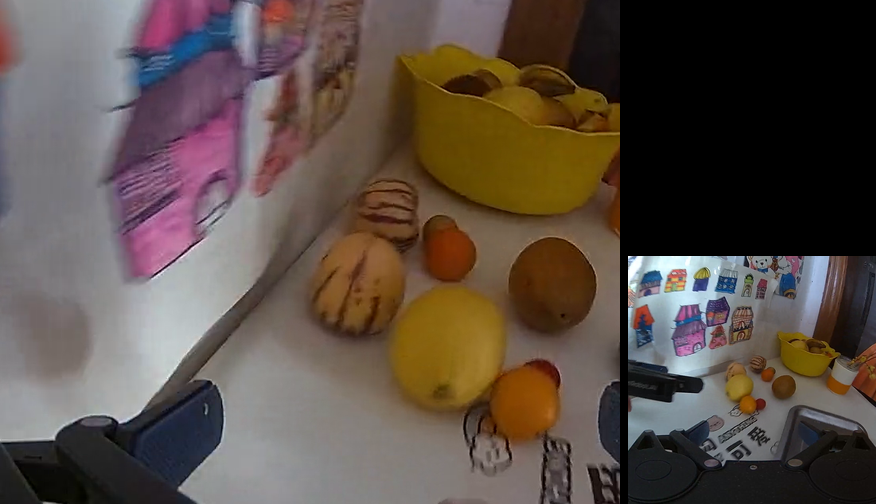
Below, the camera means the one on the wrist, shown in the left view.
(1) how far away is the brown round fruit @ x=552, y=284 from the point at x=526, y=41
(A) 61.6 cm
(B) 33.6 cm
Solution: (B)
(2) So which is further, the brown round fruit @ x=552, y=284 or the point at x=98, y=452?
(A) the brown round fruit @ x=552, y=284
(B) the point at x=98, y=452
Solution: (A)
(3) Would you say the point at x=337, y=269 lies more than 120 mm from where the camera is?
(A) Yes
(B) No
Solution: (A)
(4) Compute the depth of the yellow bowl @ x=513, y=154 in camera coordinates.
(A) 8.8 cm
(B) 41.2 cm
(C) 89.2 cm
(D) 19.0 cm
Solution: (B)
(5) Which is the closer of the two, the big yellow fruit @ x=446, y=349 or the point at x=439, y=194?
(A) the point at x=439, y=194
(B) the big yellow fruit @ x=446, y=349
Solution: (B)
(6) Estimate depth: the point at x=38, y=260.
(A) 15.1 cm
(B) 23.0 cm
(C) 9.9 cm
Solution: (A)
